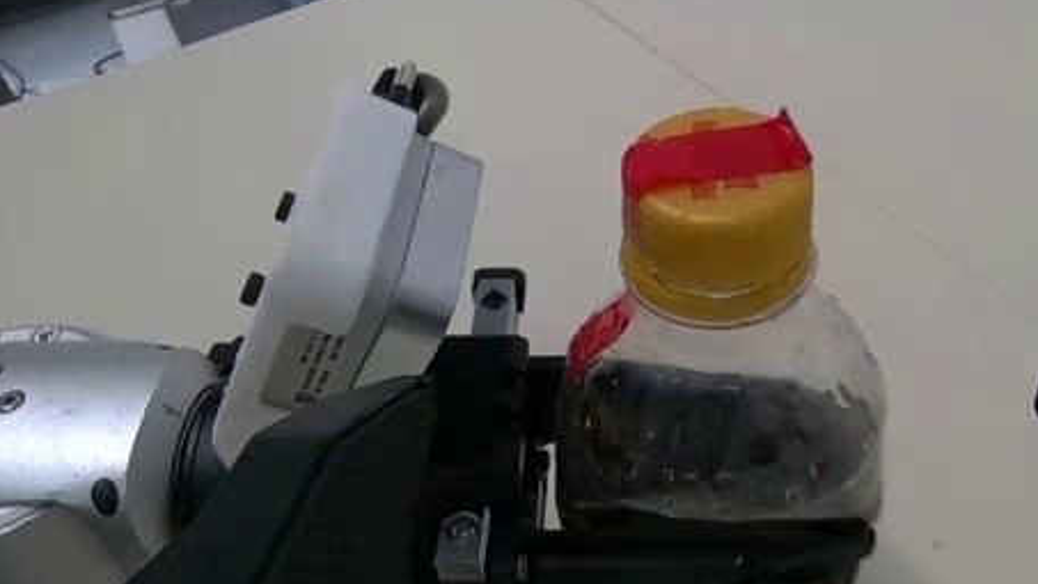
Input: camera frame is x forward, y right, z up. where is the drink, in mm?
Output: (162, 13, -21)
